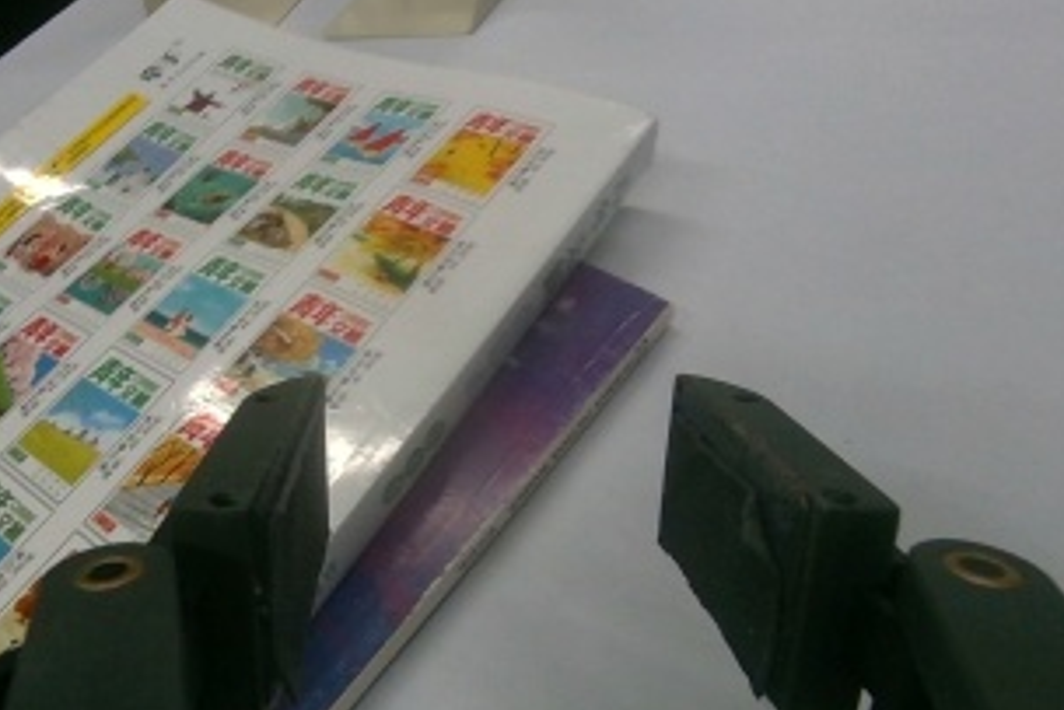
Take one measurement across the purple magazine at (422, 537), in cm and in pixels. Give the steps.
Real span ≈ 1.9 cm
Opposite edges: (392, 514), (464, 570)
Apparent span = √((464 − 392)² + (570 − 514)²) = 91 px
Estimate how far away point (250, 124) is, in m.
0.224
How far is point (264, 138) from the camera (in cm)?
21.9
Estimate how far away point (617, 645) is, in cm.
14.1
